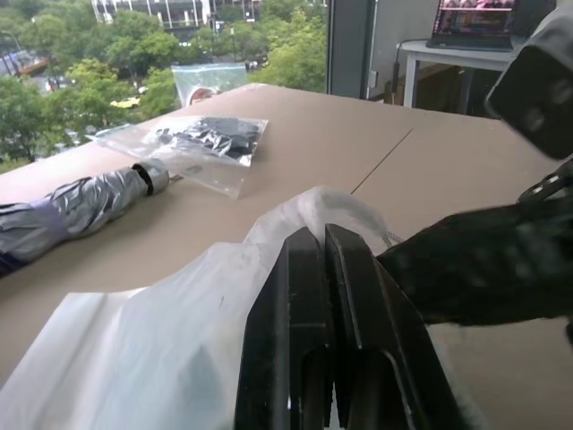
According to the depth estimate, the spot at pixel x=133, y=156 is 44 centimetres from the camera.
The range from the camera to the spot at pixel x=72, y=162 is 45 centimetres.
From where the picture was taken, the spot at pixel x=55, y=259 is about 30 centimetres away.
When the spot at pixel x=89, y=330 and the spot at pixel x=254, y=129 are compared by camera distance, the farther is the spot at pixel x=254, y=129.
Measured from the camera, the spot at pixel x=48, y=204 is 29 centimetres away.
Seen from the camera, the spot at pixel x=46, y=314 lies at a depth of 24 centimetres.
